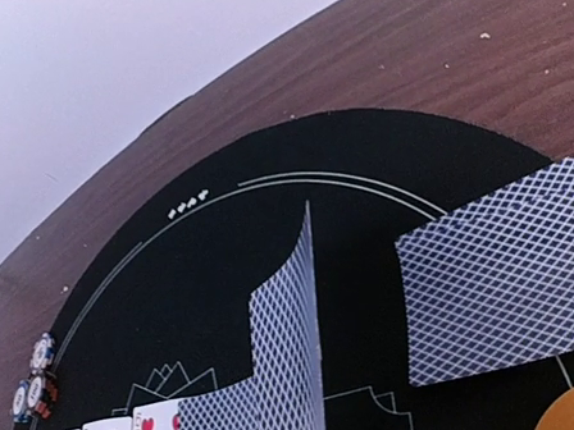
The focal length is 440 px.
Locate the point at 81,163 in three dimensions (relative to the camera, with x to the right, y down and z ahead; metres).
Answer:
(-0.261, -0.068, 0.510)

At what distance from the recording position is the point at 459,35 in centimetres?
23.7

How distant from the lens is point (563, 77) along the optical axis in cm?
17.5

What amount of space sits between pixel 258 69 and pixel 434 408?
318mm

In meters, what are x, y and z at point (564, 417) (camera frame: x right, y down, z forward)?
(0.083, 0.061, 0.102)

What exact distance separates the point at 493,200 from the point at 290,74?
21.6cm

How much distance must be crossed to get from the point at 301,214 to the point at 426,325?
9.7cm

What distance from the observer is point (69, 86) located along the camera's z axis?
1.416ft

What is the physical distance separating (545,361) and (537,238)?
0.046 meters

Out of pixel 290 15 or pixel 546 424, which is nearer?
pixel 546 424

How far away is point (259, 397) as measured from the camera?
0.178 meters

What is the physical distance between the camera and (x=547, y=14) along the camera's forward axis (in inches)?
7.96

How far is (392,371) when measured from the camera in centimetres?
15.1

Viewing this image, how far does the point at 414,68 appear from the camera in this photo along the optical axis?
0.244 metres

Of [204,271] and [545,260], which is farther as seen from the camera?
[204,271]

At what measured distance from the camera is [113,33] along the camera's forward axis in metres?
0.391

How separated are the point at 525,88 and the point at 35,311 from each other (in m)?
0.488

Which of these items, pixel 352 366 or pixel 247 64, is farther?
pixel 247 64

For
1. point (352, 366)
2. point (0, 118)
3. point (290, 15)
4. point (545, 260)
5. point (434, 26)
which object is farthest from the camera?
point (0, 118)

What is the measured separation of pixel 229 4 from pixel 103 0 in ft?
0.412

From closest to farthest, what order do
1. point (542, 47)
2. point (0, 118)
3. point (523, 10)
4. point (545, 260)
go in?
point (545, 260) < point (542, 47) < point (523, 10) < point (0, 118)

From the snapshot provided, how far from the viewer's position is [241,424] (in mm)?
177

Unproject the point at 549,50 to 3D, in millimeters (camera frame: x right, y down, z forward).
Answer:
(135, -89, 188)
